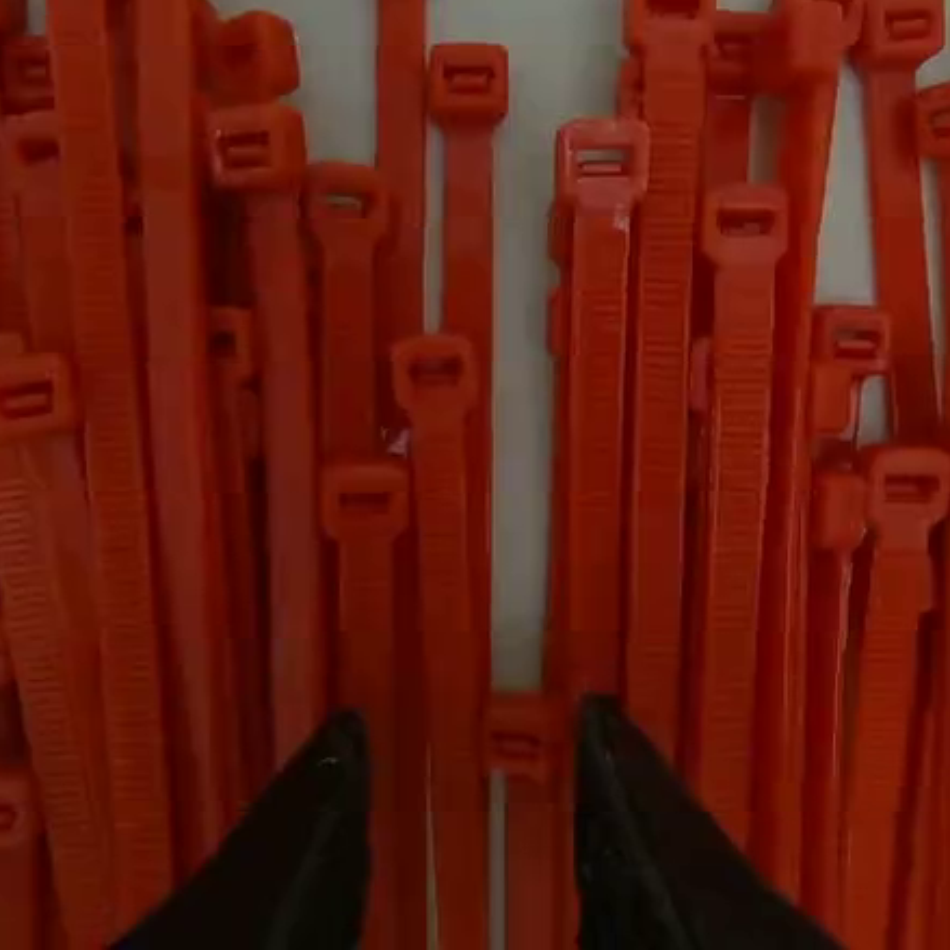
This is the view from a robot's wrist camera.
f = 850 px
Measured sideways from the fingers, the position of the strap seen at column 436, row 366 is 0.4 cm to the left.
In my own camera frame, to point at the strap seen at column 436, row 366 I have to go up.
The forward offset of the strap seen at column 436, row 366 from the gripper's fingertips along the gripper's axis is 1.9 cm.
